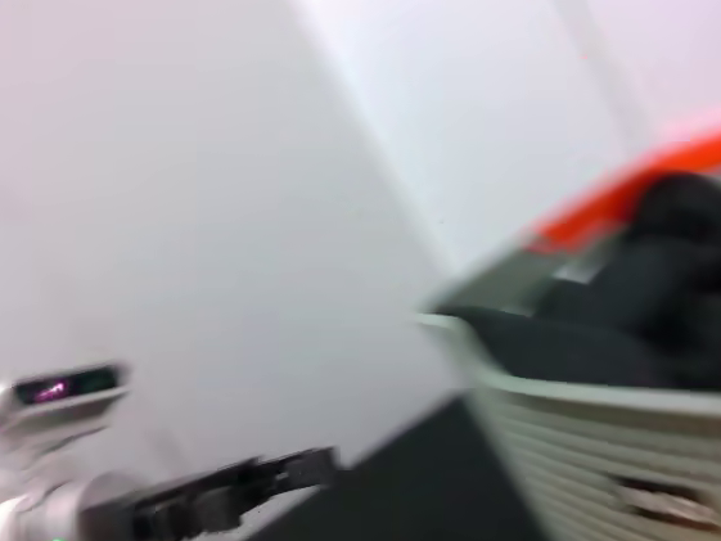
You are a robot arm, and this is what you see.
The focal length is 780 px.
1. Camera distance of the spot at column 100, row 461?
The depth of the spot at column 100, row 461 is 76.1 cm.
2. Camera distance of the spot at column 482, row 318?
The depth of the spot at column 482, row 318 is 41.2 cm.
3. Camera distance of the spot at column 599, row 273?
The depth of the spot at column 599, row 273 is 40.9 cm.
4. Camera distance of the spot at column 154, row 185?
The depth of the spot at column 154, row 185 is 80.7 cm.
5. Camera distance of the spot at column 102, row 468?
The depth of the spot at column 102, row 468 is 76.1 cm.
